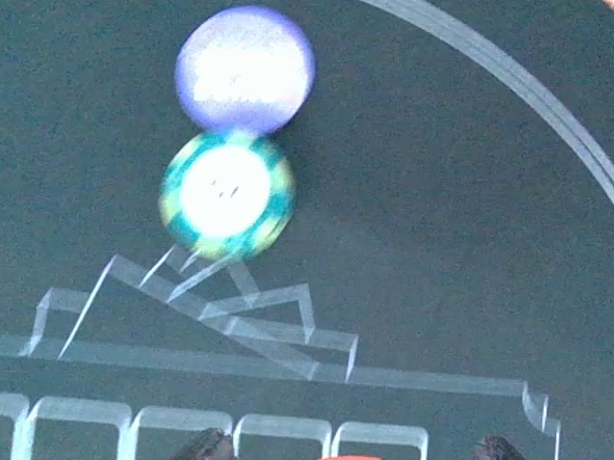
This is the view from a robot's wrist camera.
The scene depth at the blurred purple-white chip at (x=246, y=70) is 20 centimeters.
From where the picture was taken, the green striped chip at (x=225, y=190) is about 18 centimeters away.
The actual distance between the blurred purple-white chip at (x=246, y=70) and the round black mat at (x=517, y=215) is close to 11 centimeters.
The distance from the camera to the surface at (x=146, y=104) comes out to 21 centimeters.
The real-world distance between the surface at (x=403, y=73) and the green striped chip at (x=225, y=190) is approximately 8 centimeters.
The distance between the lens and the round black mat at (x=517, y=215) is 20 centimeters.
